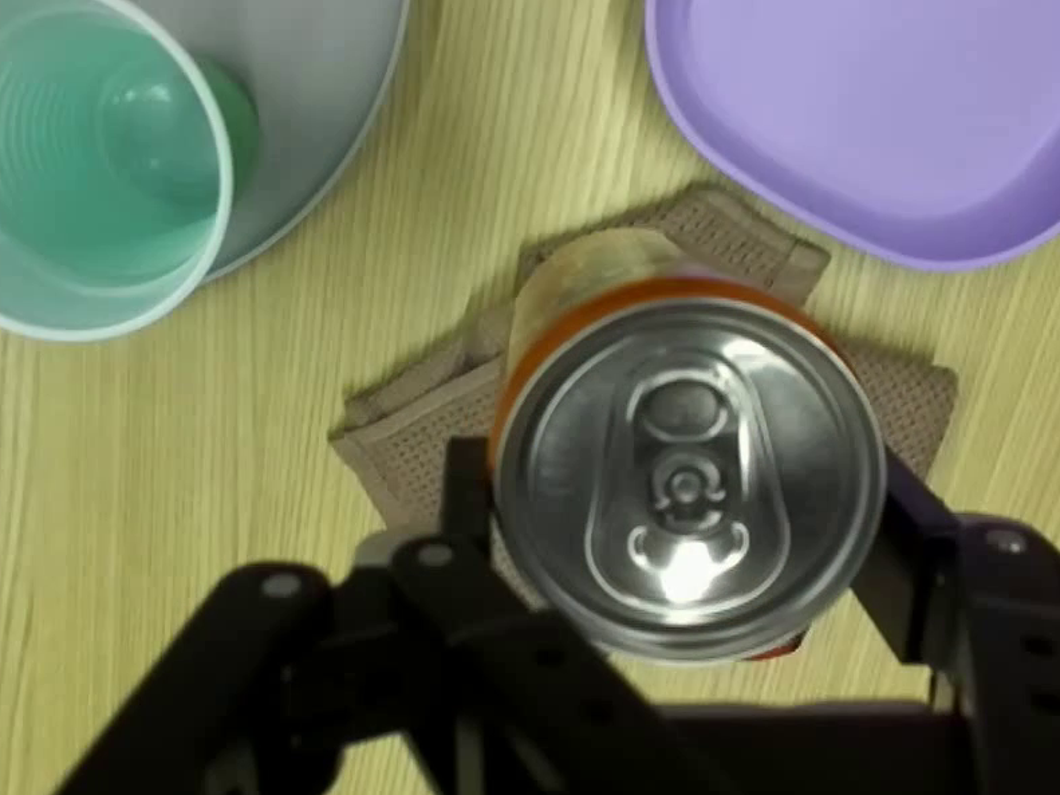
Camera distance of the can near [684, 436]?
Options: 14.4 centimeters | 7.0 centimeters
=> 14.4 centimeters
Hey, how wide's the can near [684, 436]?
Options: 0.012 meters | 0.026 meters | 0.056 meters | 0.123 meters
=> 0.056 meters
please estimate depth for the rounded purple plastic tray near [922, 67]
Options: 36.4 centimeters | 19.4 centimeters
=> 36.4 centimeters
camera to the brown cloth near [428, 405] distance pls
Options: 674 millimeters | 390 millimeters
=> 390 millimeters
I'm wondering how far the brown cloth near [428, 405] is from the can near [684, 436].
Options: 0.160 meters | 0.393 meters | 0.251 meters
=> 0.251 meters
